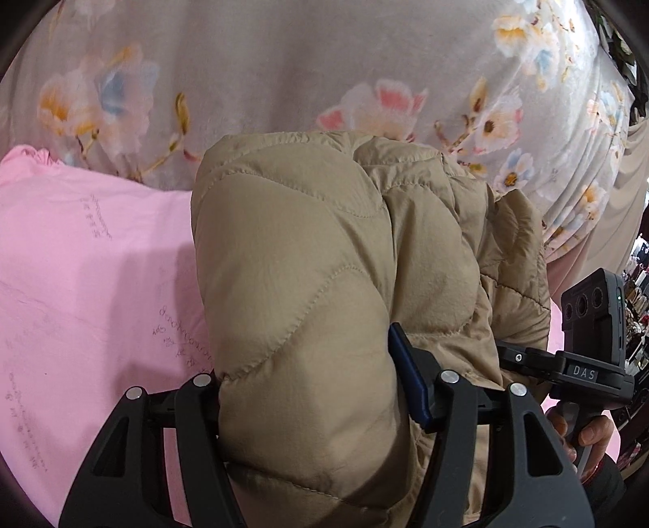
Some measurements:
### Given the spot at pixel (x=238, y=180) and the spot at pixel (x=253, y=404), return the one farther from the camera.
The spot at pixel (x=238, y=180).

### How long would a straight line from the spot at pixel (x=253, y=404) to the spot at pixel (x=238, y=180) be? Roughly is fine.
89 millimetres.

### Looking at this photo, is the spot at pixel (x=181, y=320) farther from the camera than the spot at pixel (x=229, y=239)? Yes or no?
Yes.

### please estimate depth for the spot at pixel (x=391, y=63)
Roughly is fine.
280 millimetres.

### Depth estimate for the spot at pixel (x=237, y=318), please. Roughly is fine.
76 millimetres.

